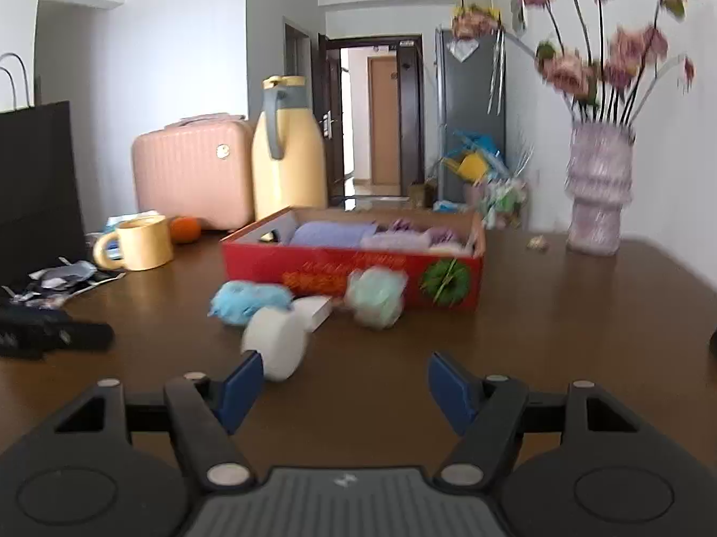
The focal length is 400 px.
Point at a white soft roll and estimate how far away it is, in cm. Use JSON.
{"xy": [276, 333], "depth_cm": 30.8}
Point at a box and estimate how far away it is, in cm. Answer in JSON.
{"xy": [309, 270], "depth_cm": 46.6}
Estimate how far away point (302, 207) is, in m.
0.69
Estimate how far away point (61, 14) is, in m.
2.76
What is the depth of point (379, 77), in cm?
470.6
